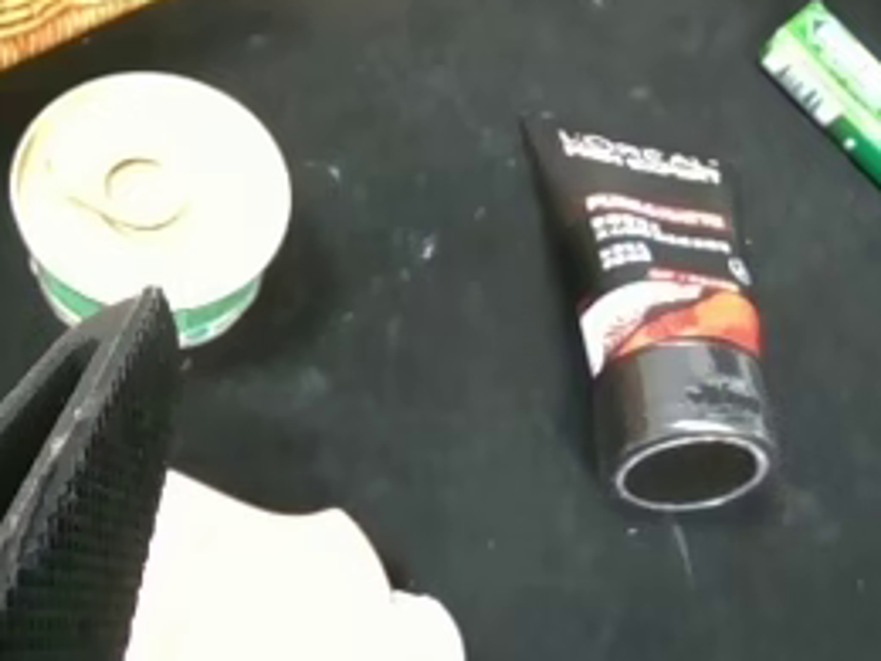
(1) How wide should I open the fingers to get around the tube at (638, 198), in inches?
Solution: Around 1.9 inches.
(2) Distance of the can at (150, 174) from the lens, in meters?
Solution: Around 0.269 meters.
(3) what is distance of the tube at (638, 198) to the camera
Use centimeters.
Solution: Around 32.7 centimeters.
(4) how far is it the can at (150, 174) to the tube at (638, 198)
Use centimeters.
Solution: Around 14.0 centimeters.
